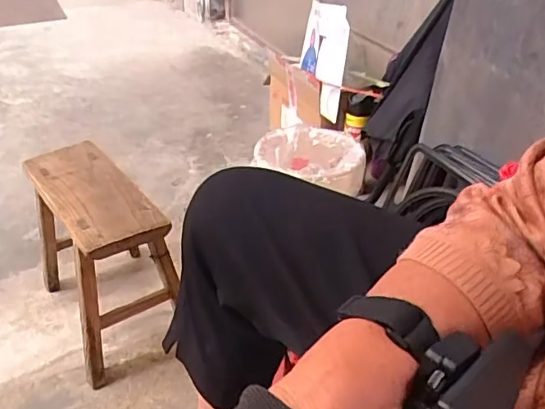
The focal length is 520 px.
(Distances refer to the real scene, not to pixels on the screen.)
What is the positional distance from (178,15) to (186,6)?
64 millimetres

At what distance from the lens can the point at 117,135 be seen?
157.1 centimetres

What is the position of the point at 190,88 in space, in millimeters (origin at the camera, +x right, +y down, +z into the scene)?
(-281, -392, 1763)

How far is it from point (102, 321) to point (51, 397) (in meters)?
0.16

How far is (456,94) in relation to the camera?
2.928ft

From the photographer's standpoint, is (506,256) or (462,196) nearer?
(506,256)

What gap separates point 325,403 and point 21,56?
2.10m

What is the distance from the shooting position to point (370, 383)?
260 mm

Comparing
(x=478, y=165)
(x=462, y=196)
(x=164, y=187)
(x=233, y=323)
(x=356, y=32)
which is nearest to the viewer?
(x=462, y=196)

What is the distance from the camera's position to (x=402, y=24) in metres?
1.20

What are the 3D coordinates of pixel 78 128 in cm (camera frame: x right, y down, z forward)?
(-61.6, -24.1, 160.8)

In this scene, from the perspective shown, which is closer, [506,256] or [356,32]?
[506,256]

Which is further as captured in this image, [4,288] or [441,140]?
[4,288]

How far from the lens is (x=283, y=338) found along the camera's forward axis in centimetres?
48.0

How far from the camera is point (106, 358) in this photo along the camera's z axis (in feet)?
3.01

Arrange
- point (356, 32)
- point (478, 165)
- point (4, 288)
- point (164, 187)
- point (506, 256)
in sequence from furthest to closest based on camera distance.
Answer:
point (164, 187) → point (356, 32) → point (4, 288) → point (478, 165) → point (506, 256)

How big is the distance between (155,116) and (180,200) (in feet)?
1.23

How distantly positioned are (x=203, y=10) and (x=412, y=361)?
1.99 metres

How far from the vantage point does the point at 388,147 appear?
107.6cm

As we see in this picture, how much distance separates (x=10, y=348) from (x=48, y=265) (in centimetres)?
17.9

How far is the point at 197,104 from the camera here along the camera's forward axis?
5.534ft

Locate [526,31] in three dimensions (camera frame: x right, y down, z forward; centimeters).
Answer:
(34.2, -23.4, 74.4)

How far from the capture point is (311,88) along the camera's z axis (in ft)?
4.20
